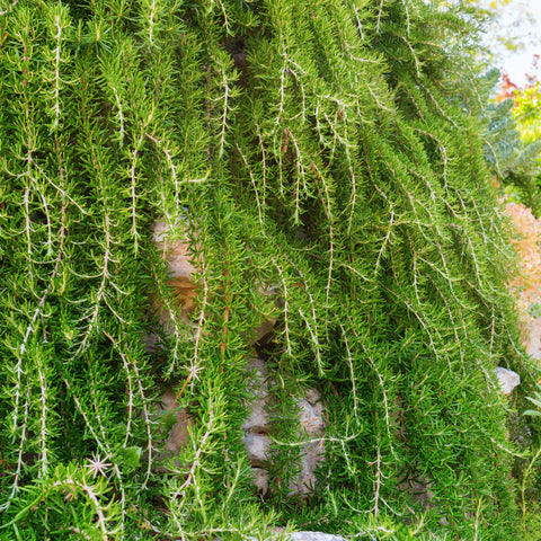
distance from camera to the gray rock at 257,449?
133.9 cm
